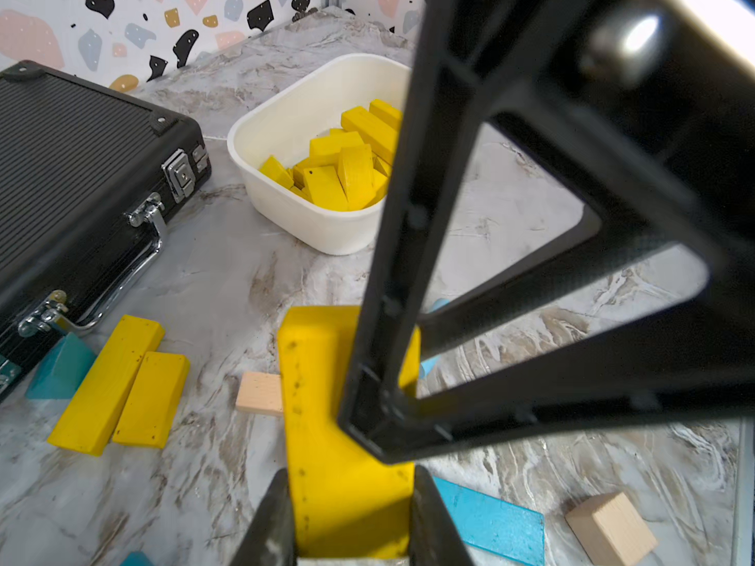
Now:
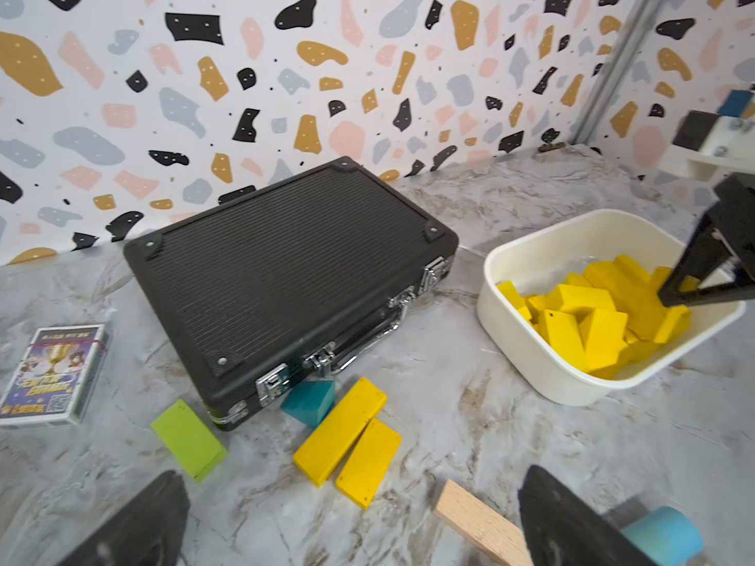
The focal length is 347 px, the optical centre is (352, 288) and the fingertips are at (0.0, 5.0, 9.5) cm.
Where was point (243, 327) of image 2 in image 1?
out of view
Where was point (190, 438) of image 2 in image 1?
out of view
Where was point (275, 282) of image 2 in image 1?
out of view
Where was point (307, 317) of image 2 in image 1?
out of view
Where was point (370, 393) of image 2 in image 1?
[137, 329]
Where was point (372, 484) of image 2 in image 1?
[159, 419]
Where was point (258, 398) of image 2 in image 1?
out of view
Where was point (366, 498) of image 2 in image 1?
[154, 436]
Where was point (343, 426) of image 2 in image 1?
[110, 378]
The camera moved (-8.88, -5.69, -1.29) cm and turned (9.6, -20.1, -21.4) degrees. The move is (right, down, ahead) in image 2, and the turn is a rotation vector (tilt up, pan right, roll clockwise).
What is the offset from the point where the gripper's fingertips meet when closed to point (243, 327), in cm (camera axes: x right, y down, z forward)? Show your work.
Same point in image 1: out of view, so can't triangulate
Estimated depth: about 29.3 cm
Right of the camera: about -9.2 cm
Down from the camera: about 3.1 cm
From the fingertips = (right, down, depth) - fingertips = (-9.2, 3.1, 29.3) - (0.0, 5.0, 9.5) = (-9.2, -1.9, 19.8) cm
Would closing now pinch that exact spot? no
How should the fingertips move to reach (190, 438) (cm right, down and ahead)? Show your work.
Same point in image 1: out of view, so can't triangulate
Estimated depth: about 28.2 cm
Right of the camera: about -13.2 cm
Down from the camera: about 11.4 cm
From the fingertips = (right, down, depth) - fingertips = (-13.2, 11.4, 28.2) - (0.0, 5.0, 9.5) = (-13.2, 6.4, 18.7) cm
Would closing now pinch that exact spot? no
